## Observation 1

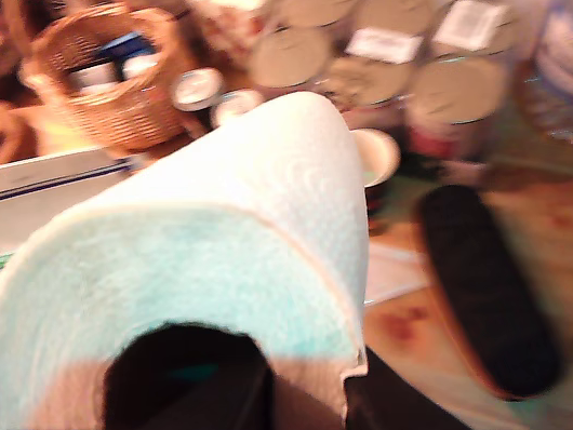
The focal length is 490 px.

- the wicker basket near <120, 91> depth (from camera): 63.0 cm
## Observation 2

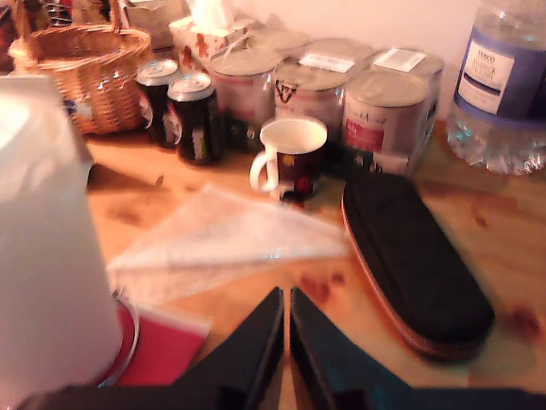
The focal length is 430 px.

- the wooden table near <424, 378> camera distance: 35.5 cm
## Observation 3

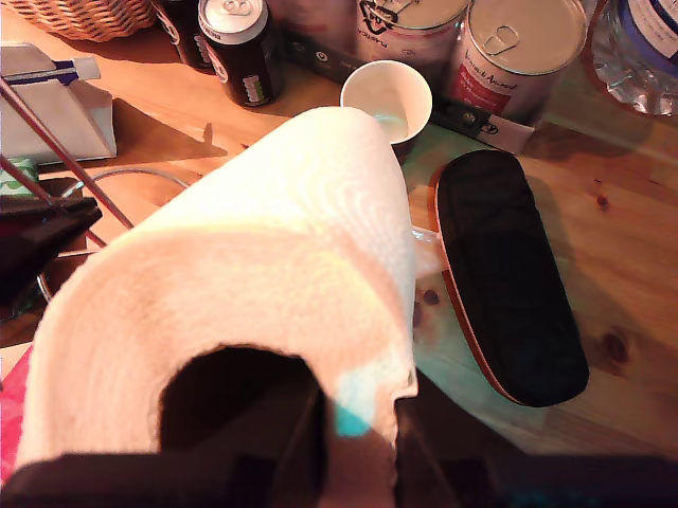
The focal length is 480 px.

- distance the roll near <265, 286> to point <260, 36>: 38.3 cm
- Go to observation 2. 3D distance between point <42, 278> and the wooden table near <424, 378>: 29.9 cm
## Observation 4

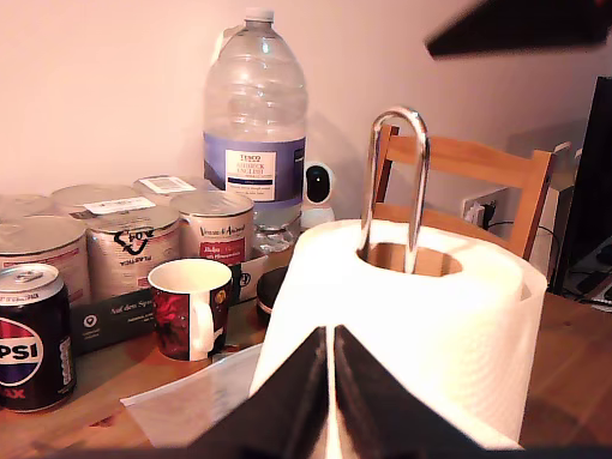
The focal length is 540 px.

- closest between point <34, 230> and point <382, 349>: point <382, 349>
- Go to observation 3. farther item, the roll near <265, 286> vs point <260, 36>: point <260, 36>
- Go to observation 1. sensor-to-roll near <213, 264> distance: 9.2 cm
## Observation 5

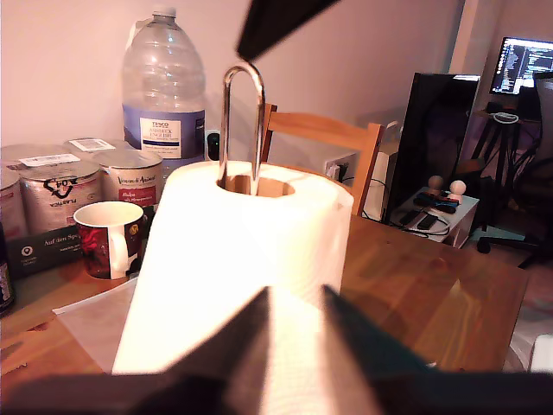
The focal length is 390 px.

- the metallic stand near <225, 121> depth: 22.0 cm
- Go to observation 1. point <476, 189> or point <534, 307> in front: point <534, 307>
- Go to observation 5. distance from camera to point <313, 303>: 18.7 cm
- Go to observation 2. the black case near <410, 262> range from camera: 39.5 cm
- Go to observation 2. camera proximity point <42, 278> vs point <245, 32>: point <42, 278>
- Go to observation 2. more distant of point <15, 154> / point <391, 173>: point <391, 173>
